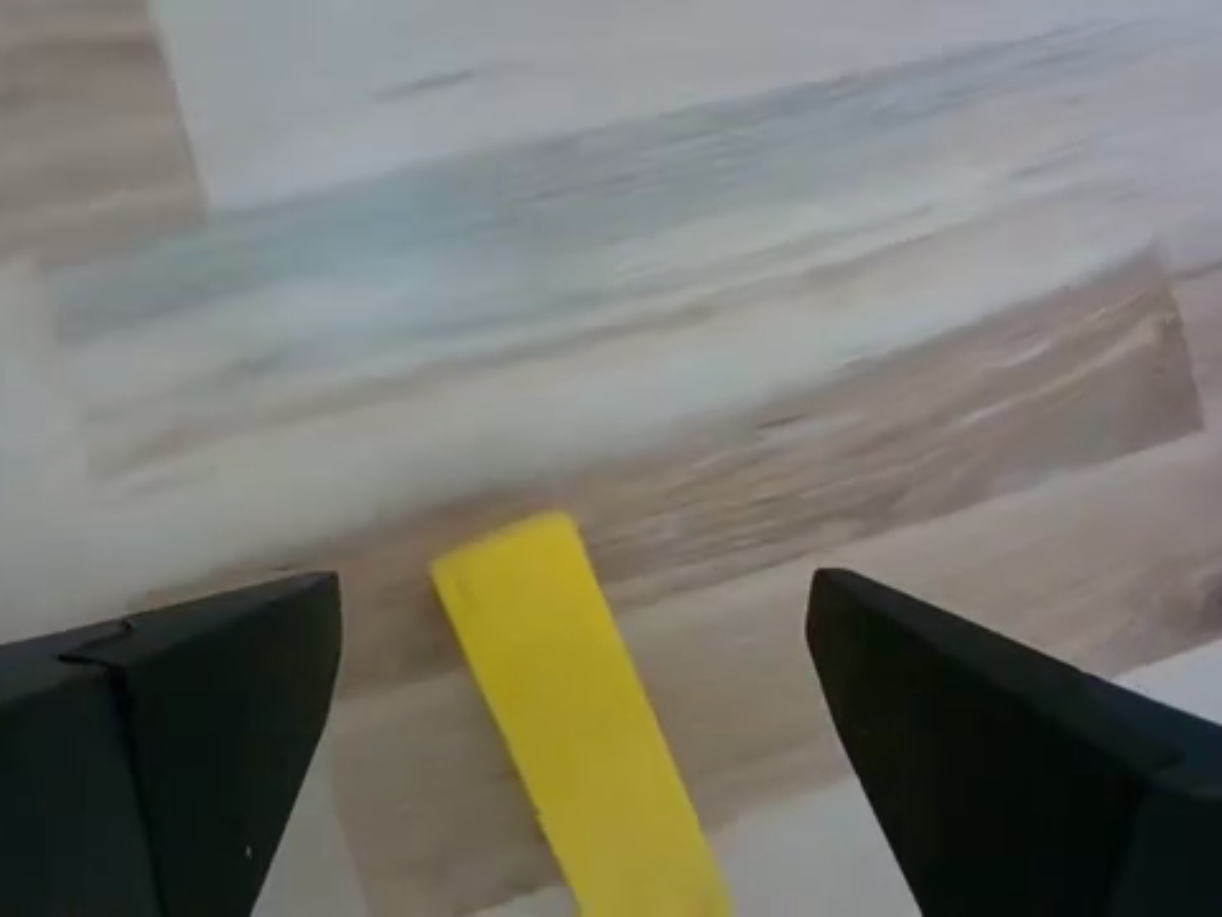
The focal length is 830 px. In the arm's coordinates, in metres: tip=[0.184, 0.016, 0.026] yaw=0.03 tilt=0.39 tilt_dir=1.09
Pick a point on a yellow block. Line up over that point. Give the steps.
Yellow block: pixel (520, 589)
Spot straight below the gripper: (528, 577)
Gap right in the image ~ -0.002 m
Gap up in the image ~ -0.002 m
Image right, in the arm's axes = (cos(yaw), sin(yaw)) = (cos(0.03), sin(0.03)) = (1.000, 0.030)
Image up, in the arm's axes = (-sin(yaw), cos(yaw)) = (-0.030, 1.000)
Move = gap right * image right + gap up * image up = -0.002 * (1.000, 0.030) + (-0.002) * (-0.030, 1.000) = (-0.002, -0.002) m
Target = tip + move = (0.184, 0.016) + (-0.002, -0.002) = (0.182, 0.014) m
Length of the move = sqrt((-0.002)**2 + (-0.002)**2) = 0.003 m
Already lined up (within 0.02 m)? 0.003 < 0.02, so yes
